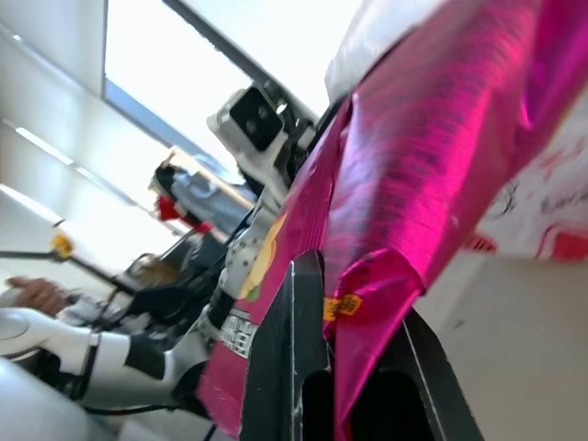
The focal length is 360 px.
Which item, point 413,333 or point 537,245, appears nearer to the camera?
point 413,333

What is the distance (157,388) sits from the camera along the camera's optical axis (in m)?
0.372

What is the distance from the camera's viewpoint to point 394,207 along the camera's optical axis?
66 mm

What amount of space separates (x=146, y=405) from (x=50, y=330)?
0.391ft

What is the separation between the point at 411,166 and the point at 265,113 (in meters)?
0.213

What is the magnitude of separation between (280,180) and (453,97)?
0.678 feet

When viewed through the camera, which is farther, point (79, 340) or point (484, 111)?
point (79, 340)

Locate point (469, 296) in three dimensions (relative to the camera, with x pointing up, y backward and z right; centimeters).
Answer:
(-5.6, -26.5, 13.3)

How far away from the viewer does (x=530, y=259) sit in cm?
24.4

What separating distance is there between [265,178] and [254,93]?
6.4cm

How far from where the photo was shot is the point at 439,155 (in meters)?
0.069

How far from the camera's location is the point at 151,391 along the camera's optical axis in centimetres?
36.8

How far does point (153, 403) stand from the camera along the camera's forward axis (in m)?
0.367

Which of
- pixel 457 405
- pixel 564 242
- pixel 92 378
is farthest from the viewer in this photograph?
pixel 92 378

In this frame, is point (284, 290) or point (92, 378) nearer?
point (284, 290)

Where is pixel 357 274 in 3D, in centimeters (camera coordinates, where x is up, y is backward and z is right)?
(-1.0, -6.5, 1.2)

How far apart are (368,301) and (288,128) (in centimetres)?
21.9

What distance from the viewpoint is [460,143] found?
7.0 centimetres

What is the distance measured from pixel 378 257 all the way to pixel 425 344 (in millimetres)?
17

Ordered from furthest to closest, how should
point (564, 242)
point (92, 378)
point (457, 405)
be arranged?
point (92, 378) → point (564, 242) → point (457, 405)

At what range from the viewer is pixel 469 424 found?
2.20 inches

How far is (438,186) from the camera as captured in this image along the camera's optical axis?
0.219 ft

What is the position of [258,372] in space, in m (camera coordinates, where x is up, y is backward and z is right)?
(-0.026, -0.061, -0.005)
